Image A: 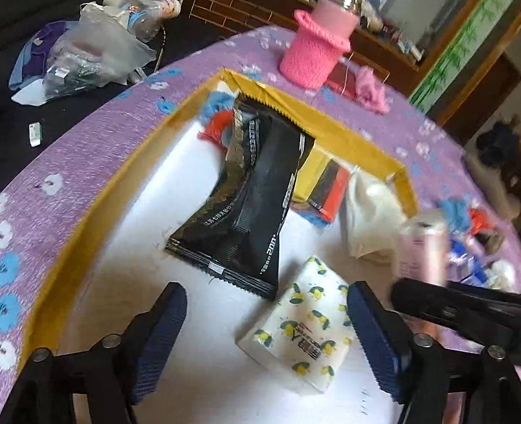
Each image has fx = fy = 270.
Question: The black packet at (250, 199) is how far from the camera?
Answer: Approximately 169 mm

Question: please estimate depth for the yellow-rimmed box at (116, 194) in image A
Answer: Approximately 142 mm

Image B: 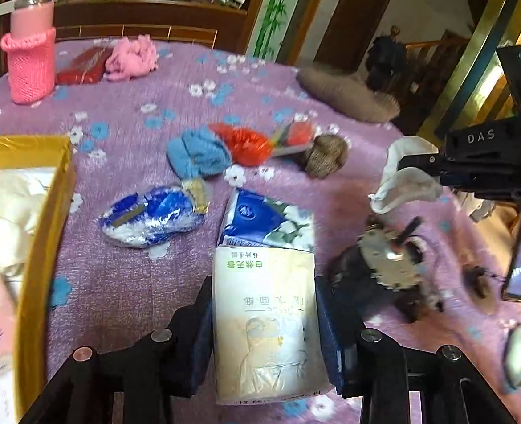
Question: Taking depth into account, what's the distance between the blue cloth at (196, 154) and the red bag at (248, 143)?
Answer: Approximately 58 mm

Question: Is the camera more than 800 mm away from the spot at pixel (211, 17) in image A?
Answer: Yes

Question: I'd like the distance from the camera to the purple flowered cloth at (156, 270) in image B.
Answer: Approximately 181 mm

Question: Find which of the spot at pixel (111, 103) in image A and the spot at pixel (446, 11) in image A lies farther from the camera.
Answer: The spot at pixel (446, 11) in image A

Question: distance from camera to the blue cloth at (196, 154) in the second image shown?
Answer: Approximately 231 mm

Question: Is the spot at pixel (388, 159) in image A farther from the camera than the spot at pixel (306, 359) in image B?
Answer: Yes

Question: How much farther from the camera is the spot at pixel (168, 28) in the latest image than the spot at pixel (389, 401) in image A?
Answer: 727 mm

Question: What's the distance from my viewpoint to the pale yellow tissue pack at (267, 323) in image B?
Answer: Approximately 97 mm

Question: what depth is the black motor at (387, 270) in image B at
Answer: Approximately 174 mm

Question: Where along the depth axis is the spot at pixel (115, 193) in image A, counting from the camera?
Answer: Approximately 141 mm

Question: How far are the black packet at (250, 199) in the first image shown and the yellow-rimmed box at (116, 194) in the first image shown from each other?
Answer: Approximately 80 mm

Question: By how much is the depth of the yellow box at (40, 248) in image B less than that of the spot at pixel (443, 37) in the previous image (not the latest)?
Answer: 712 mm

